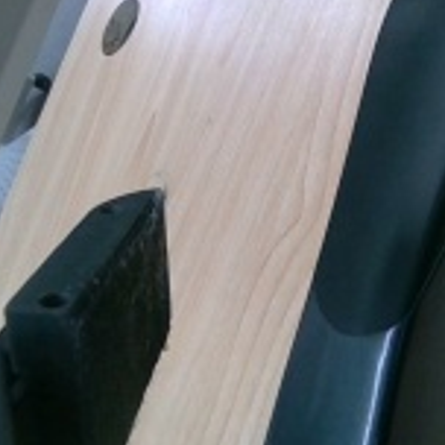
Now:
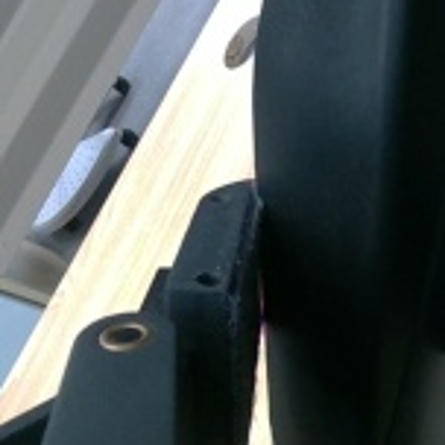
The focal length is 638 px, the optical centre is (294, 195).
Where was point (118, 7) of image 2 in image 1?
[19, 0]
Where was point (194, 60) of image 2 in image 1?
[75, 48]
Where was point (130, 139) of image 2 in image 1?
hidden
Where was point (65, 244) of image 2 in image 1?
hidden
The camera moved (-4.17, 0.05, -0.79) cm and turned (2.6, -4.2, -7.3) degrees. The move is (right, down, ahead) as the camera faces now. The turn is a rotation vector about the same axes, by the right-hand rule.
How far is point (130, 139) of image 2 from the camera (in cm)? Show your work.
In image 1: hidden, so can't triangulate
Depth: about 198.8 cm
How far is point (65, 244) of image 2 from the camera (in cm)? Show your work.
In image 1: hidden, so can't triangulate
Depth: about 198.7 cm
